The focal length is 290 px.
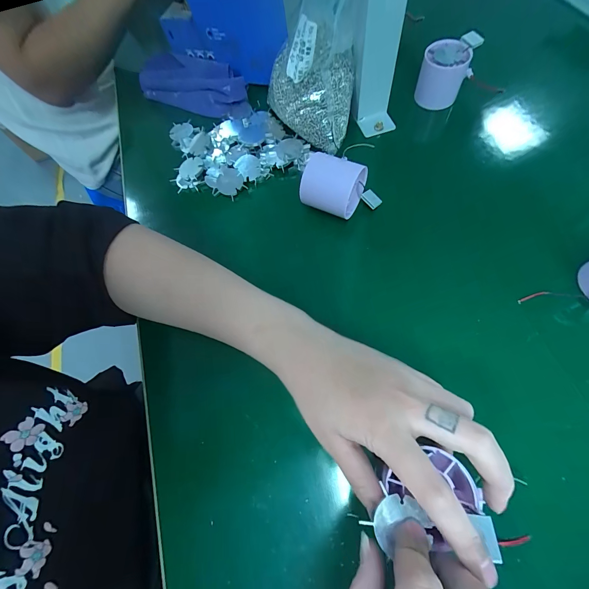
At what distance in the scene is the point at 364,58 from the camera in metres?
0.303

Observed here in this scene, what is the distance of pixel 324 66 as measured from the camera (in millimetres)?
313

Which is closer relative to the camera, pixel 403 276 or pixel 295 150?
pixel 295 150

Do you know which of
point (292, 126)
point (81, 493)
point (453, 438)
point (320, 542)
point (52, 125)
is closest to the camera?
point (453, 438)

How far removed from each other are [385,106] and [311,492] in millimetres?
430

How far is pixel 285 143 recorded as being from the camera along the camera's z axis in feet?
1.195

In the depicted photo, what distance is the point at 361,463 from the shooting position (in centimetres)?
19.6

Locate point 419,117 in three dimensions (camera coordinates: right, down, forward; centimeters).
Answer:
(17.8, -25.4, 42.0)

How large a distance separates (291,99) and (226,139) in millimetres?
95

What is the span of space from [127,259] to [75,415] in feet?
0.457

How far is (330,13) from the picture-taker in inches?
10.89

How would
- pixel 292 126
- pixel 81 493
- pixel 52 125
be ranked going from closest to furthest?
1. pixel 81 493
2. pixel 292 126
3. pixel 52 125

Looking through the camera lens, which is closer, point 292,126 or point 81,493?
point 81,493

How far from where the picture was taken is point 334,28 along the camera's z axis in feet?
0.930

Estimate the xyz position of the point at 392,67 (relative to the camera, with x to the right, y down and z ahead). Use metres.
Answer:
(0.110, -0.255, 0.329)

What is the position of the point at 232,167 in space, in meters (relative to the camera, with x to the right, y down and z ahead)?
(-0.075, -0.154, 0.356)

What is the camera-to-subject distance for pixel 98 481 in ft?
0.844

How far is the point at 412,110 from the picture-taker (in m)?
0.404

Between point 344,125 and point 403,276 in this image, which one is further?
point 403,276

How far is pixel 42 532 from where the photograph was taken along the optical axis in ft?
0.704

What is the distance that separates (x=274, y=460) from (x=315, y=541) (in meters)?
0.062

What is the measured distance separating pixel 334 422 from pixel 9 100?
2.465 ft

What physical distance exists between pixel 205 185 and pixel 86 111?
0.466 m
